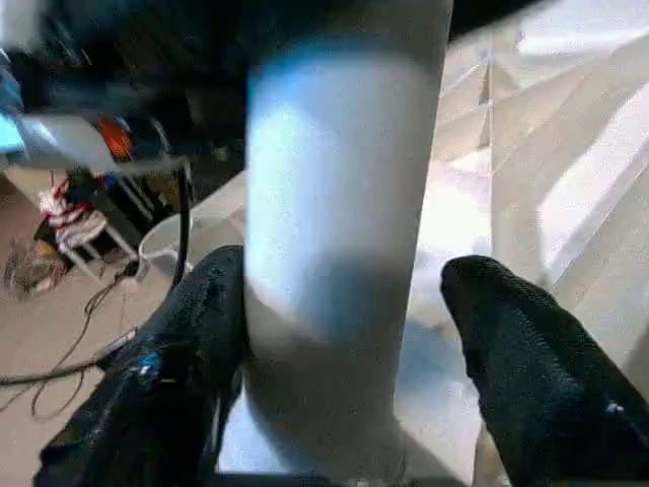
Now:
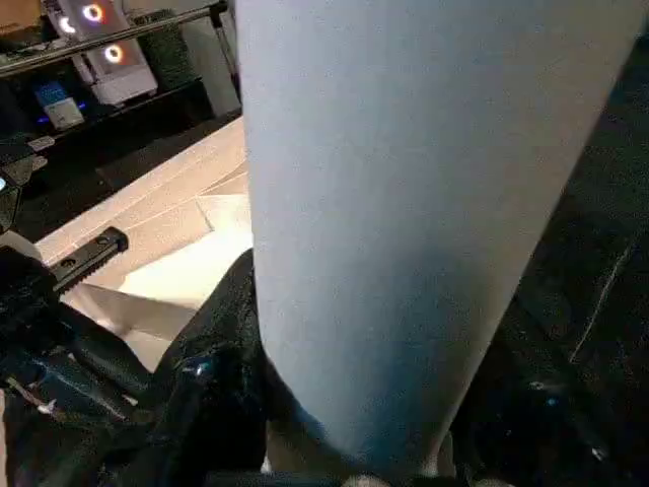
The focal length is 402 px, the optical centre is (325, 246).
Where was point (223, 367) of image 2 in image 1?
on the gripper
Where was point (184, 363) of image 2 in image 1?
on the gripper
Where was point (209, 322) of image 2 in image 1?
on the gripper
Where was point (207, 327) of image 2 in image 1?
on the gripper
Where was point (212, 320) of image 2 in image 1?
on the gripper
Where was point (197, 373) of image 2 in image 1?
on the gripper
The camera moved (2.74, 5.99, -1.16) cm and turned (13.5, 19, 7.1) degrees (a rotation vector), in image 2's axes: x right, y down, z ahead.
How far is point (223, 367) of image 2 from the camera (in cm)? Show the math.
In image 1: it moves with the camera, so can't triangulate
Depth by eye ≈ 6.7 cm
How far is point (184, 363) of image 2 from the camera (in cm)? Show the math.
In image 1: it moves with the camera, so can't triangulate
Depth by eye ≈ 6.6 cm
